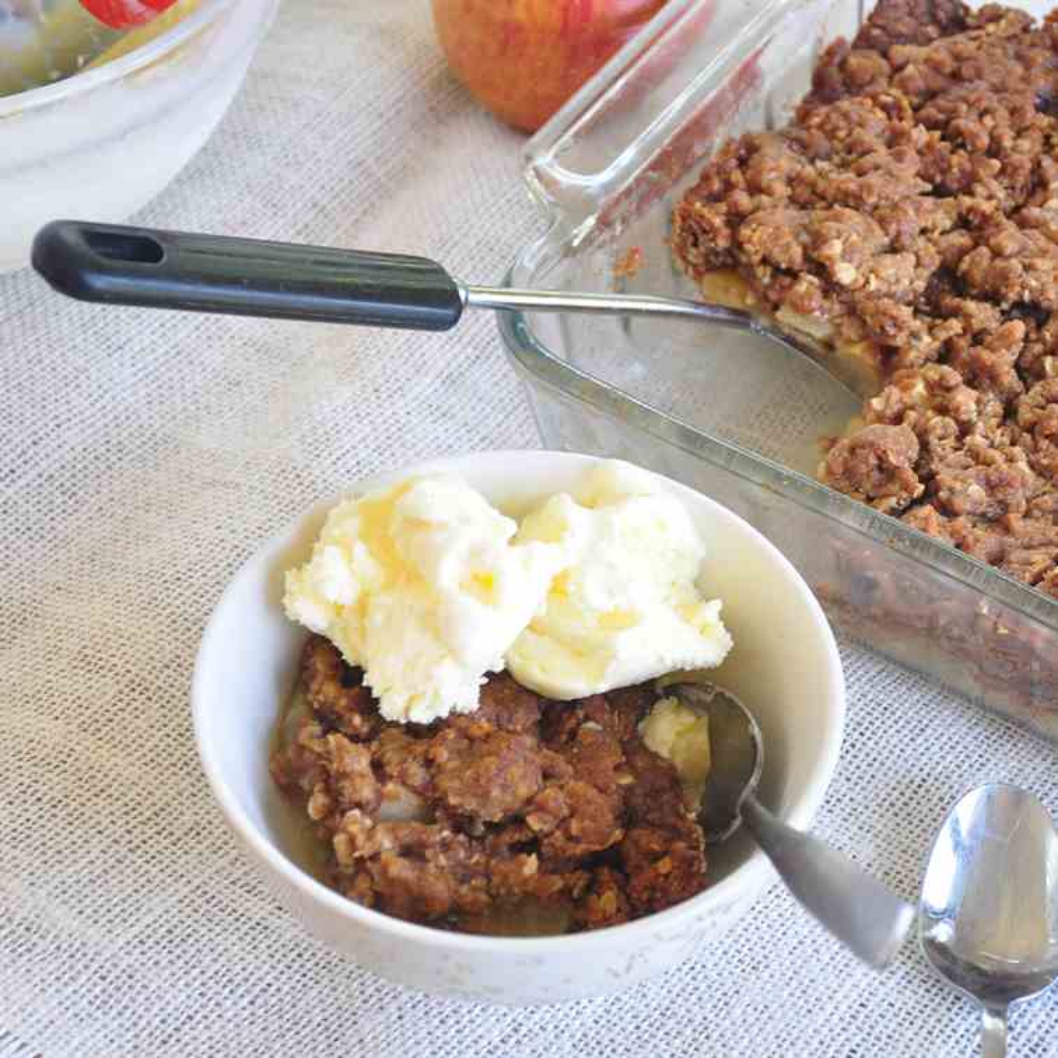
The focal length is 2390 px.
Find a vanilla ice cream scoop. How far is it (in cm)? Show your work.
Position in the image: (421, 591)
Opposite edges: (287, 608), (564, 566)
Apparent size = sqrt((564 - 287)^2 + (608 - 566)^2) = 280 px
Physical size: about 6.0 cm
Distance = focal length * physical size / apparent size = 2390 * 6.0 / 280 = 51.2 cm
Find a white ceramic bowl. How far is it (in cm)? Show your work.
Position in the image: (522, 967)
Opposite edges: (214, 788), (841, 721)
Apparent size = sqrt((841 - 214)^2 + (788 - 721)^2) = 631 px
Physical size: about 13.6 cm
Distance = focal length * physical size / apparent size = 2390 * 13.6 / 631 = 51.5 cm
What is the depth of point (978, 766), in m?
0.594
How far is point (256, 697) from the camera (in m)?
0.531
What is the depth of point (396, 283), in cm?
54.2
